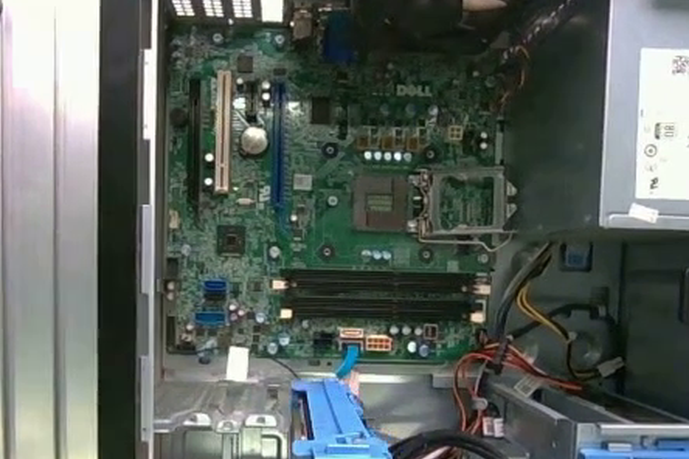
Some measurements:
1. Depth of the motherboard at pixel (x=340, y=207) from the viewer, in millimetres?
The motherboard at pixel (x=340, y=207) sits about 459 mm away.
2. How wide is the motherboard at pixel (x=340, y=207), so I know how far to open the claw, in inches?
It's about 9.9 in across.
